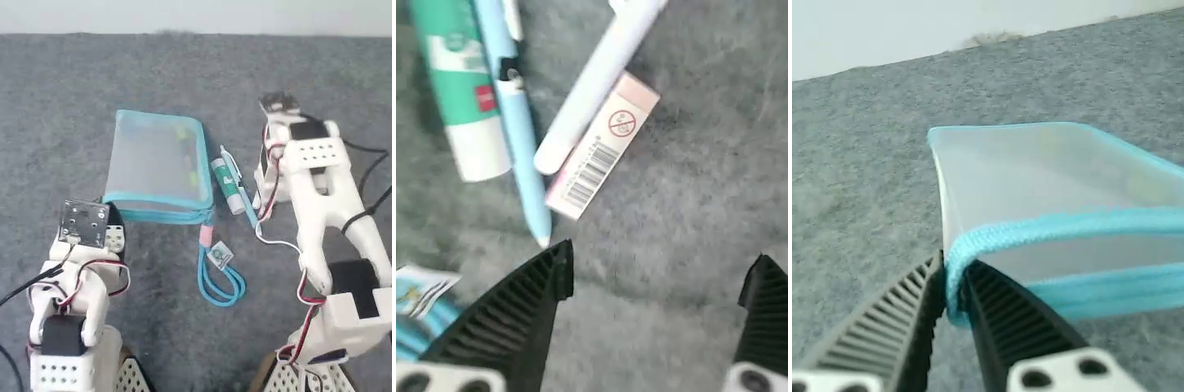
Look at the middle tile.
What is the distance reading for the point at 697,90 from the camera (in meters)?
0.147

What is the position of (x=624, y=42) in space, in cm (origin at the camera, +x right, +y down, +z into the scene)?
(1.2, -5.7, 13.6)

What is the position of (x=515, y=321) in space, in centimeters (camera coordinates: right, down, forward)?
(-1.9, 3.1, 9.3)

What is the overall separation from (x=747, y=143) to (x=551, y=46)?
0.089 metres

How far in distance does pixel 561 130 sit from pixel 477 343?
0.267 feet

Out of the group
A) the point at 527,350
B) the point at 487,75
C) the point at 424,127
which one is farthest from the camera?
the point at 424,127

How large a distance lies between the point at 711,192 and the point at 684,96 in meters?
0.044

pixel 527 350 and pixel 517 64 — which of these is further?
pixel 517 64

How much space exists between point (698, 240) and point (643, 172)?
43mm

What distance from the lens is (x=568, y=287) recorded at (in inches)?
4.75

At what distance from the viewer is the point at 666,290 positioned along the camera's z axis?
0.183m

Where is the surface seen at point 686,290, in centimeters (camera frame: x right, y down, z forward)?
(4.7, 4.7, 18.2)

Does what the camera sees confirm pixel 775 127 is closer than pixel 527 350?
No

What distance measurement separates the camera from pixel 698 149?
0.156m

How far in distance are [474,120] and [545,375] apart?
0.484 ft

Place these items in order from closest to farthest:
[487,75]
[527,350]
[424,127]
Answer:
1. [527,350]
2. [487,75]
3. [424,127]

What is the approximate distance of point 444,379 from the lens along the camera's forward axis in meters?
0.071

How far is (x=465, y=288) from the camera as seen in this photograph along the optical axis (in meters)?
0.188

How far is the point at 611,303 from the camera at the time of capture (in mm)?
187

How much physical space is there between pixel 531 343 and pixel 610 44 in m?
0.104

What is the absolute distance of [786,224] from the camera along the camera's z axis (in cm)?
16.6

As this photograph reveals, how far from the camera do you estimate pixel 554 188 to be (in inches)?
5.90
